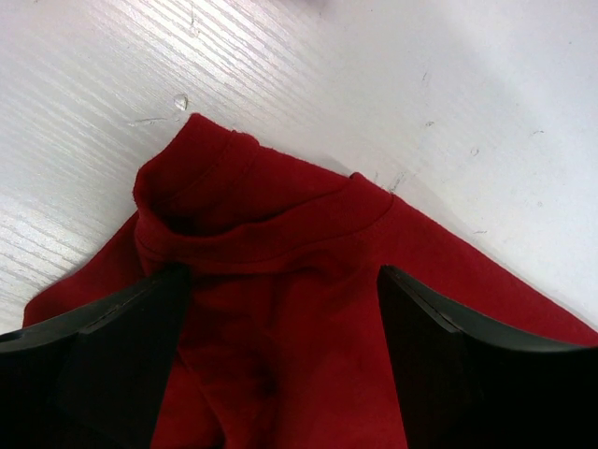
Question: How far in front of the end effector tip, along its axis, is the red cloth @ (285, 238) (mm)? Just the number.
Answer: 10

